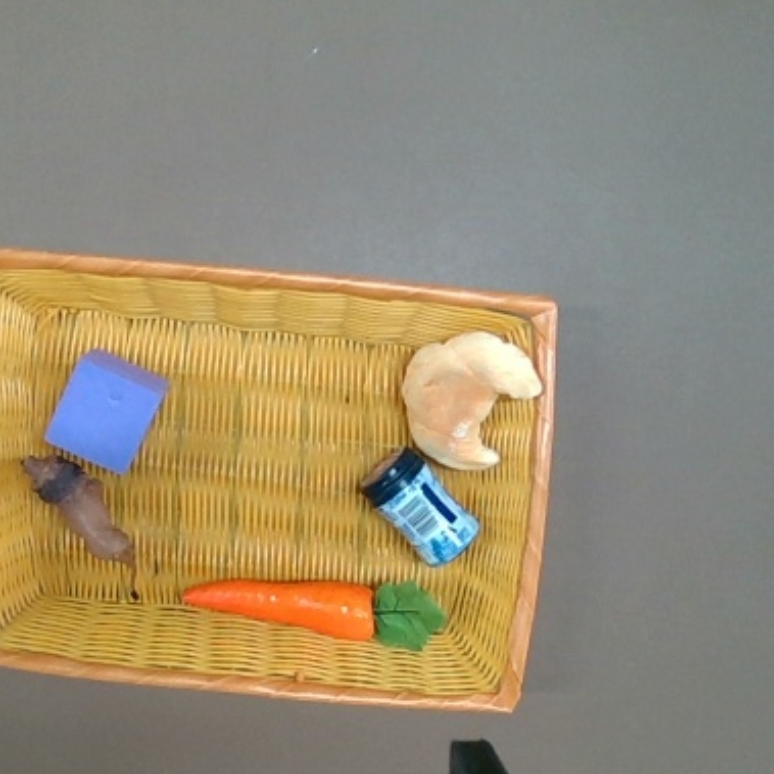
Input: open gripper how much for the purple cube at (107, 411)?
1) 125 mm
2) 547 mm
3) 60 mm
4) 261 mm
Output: 3
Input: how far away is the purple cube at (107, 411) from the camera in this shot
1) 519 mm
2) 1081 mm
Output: 1
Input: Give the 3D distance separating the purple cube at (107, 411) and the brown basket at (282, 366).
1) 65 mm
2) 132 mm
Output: 2
